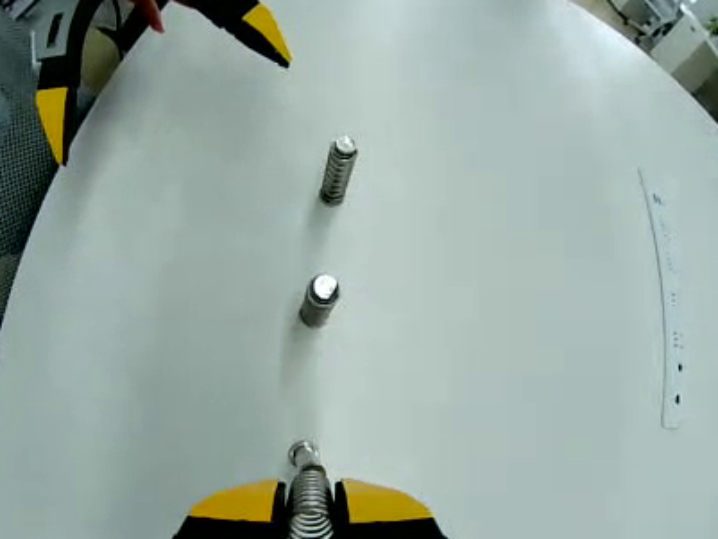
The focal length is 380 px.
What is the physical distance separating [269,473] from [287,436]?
0.025m

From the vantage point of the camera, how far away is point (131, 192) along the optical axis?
22.3cm

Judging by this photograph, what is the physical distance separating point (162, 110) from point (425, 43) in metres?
0.260

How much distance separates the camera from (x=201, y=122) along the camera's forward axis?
0.251 metres

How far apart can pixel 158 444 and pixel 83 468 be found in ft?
0.187

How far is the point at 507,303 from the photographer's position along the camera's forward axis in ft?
0.835

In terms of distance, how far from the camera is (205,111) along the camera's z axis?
0.255 m

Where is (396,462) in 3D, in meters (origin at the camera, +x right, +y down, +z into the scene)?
(0.025, 0.114, 0.204)

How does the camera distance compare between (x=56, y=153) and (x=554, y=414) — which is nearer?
(x=56, y=153)

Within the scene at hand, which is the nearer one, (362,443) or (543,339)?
(362,443)

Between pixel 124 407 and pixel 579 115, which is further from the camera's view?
pixel 579 115

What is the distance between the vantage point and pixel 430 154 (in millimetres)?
282

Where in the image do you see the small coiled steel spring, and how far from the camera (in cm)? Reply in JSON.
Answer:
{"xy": [307, 513], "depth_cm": 8.8}

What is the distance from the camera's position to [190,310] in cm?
20.7

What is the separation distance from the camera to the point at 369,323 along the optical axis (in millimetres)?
228

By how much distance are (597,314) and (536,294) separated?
71 mm

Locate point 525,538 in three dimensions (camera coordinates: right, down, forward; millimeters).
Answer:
(128, 186, 202)

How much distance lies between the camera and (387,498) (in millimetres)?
88
